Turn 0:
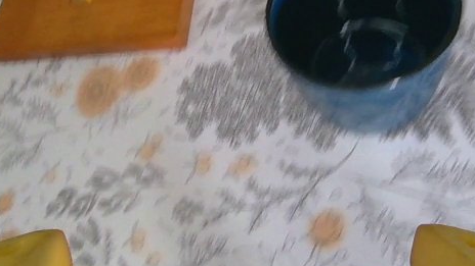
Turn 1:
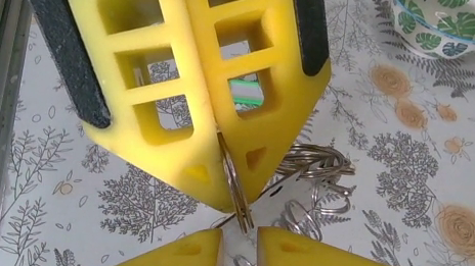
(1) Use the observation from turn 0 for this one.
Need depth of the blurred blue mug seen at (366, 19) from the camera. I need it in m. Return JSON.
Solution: {"value_m": 0.250}
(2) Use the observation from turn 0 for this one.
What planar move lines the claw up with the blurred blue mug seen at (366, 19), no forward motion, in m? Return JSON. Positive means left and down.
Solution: {"left_m": -0.082, "down_m": -0.009}
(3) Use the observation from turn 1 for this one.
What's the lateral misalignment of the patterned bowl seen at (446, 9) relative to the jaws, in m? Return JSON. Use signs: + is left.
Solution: {"left_m": -0.233}
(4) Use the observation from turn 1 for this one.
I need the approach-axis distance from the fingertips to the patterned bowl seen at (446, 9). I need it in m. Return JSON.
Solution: {"value_m": 0.365}
